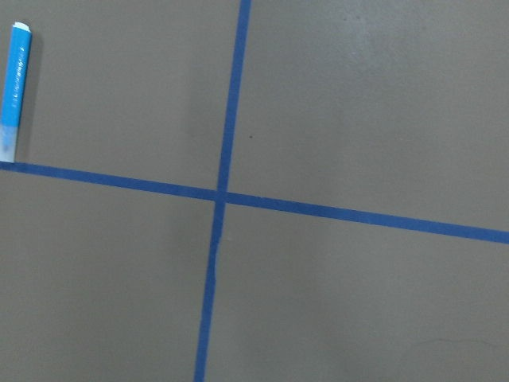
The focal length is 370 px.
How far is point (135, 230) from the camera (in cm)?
35.0
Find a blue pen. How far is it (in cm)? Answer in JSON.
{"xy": [20, 36], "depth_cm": 35.0}
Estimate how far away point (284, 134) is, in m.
0.330
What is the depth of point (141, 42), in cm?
34.6
